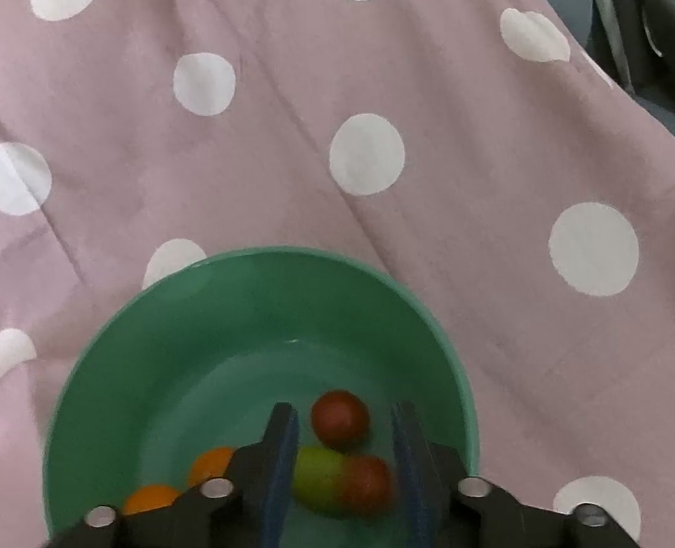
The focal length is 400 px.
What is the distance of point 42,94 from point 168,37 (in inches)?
4.96

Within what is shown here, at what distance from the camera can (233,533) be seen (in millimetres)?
66

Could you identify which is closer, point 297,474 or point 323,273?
point 297,474

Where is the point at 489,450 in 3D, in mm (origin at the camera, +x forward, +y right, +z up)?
(210, 91, -105)

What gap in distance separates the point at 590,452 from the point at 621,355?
68mm

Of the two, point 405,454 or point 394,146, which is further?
point 394,146

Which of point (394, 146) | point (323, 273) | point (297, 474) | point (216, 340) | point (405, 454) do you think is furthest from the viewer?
point (394, 146)

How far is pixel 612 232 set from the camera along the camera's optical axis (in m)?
0.23

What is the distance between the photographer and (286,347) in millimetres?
243

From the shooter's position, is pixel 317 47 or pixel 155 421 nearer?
pixel 155 421

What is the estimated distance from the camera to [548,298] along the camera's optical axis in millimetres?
246

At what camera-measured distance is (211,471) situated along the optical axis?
0.556 ft

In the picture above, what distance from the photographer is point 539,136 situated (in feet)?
0.86

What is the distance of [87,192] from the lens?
0.994 feet

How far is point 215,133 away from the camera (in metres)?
0.35

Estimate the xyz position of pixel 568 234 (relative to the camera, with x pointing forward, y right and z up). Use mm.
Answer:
(250, 164, 31)

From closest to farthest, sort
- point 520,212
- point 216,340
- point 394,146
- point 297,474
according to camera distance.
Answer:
point 297,474
point 216,340
point 520,212
point 394,146

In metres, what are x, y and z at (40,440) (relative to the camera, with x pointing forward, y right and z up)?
(0.202, -0.209, -0.110)

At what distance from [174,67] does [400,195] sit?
0.24m

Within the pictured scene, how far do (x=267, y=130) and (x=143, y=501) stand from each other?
12.11 inches

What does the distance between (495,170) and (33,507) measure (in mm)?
442

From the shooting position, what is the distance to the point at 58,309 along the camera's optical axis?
1.035ft

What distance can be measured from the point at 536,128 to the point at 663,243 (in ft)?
0.42
